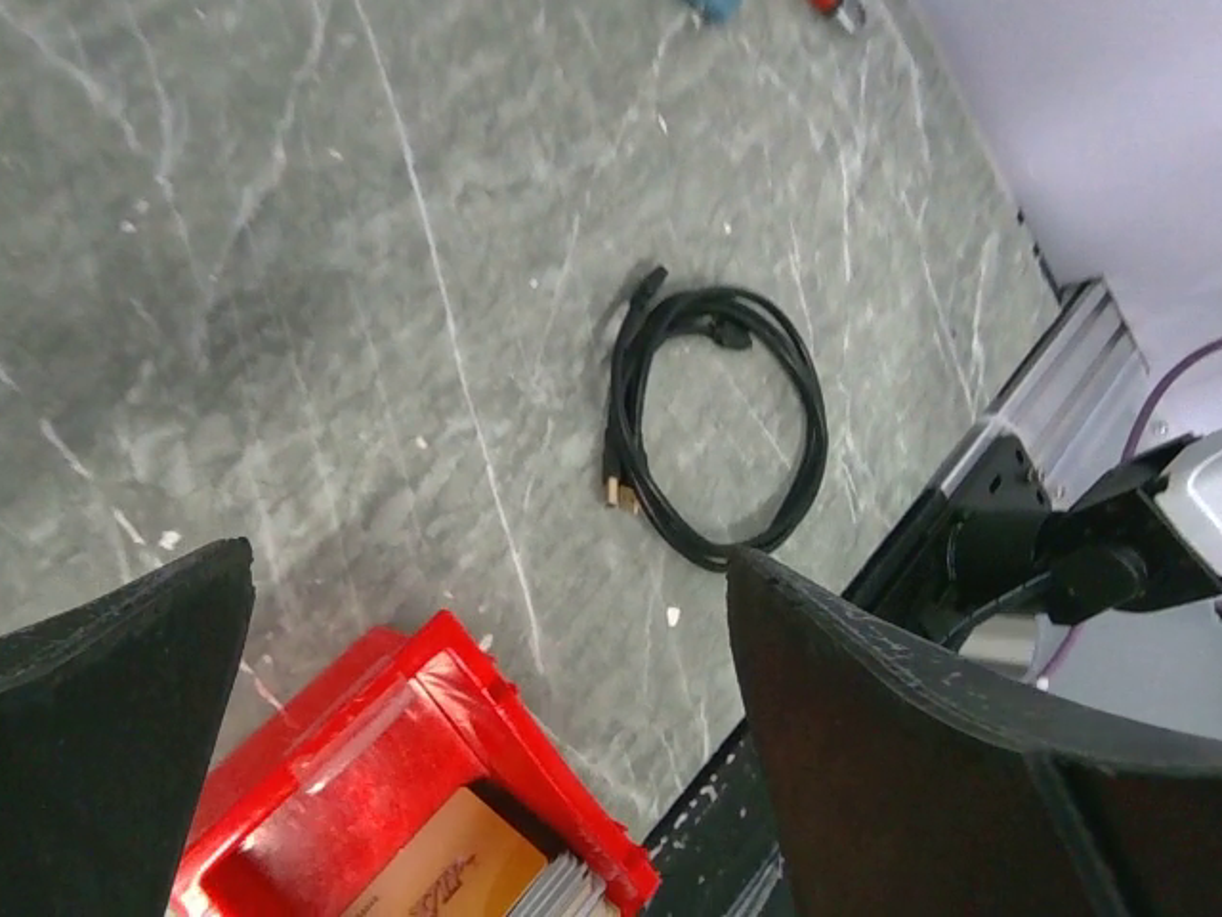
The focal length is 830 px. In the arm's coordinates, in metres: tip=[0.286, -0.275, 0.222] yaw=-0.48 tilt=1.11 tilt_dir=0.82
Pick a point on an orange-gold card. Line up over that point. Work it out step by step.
Orange-gold card: at (463, 870)
Going straight down, the gripper lands at: (260, 576)
Gap right in the image: about 0.082 m
Gap up in the image: about -0.117 m
Image right, in the arm's axes = (cos(yaw), sin(yaw)) = (cos(-0.48), sin(-0.48)) = (0.887, -0.462)
Image up, in the arm's axes = (-sin(yaw), cos(yaw)) = (0.462, 0.887)
Move = gap right * image right + gap up * image up = 0.082 * (0.887, -0.462) + (-0.117) * (0.462, 0.887) = (0.019, -0.142) m
New position = tip + move = (0.286, -0.275) + (0.019, -0.142) = (0.305, -0.417) m
Length of the move = sqrt(0.019^2 + (-0.142)^2) = 0.143 m
Lined up before the move (within 0.02 m)? 0.143 >= 0.02, so no
